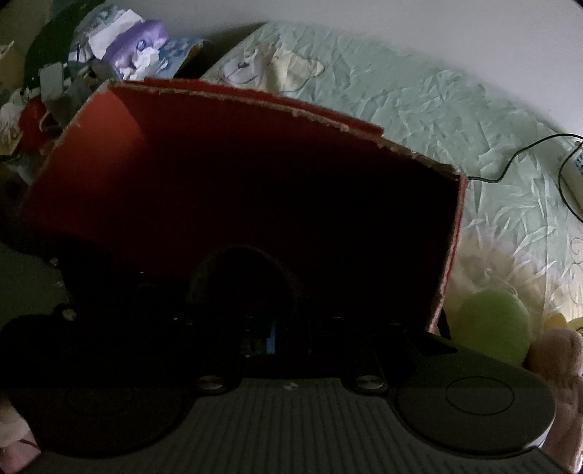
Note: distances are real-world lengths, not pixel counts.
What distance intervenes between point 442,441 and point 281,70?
382 millimetres

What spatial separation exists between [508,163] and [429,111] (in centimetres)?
12.4

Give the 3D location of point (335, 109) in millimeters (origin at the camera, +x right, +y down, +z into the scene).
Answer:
(51, -144, 282)

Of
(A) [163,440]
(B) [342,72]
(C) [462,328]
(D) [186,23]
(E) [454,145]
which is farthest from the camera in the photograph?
(D) [186,23]

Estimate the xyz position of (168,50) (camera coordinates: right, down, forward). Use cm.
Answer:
(-23.5, -35.2, 38.4)

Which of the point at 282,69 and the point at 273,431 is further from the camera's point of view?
the point at 282,69

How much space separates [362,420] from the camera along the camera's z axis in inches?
1.72

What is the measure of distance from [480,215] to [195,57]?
1.697 ft

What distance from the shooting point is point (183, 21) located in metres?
0.437

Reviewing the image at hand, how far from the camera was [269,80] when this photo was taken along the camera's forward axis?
30.6 centimetres

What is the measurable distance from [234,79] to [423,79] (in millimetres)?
266

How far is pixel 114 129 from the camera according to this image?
0.630 ft

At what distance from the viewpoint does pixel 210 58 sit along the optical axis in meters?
0.435

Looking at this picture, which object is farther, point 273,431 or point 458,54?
point 458,54

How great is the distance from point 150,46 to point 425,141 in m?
0.503

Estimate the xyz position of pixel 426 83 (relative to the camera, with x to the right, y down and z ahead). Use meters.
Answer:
(0.190, -0.213, 0.299)

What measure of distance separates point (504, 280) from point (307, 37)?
436mm

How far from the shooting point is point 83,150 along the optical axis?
17.2 centimetres

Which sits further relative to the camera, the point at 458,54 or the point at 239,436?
the point at 458,54

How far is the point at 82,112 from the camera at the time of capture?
0.152 meters

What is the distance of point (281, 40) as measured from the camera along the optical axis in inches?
13.72

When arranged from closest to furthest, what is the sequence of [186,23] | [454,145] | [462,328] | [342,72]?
[462,328] → [454,145] → [342,72] → [186,23]

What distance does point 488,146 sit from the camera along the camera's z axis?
256 mm
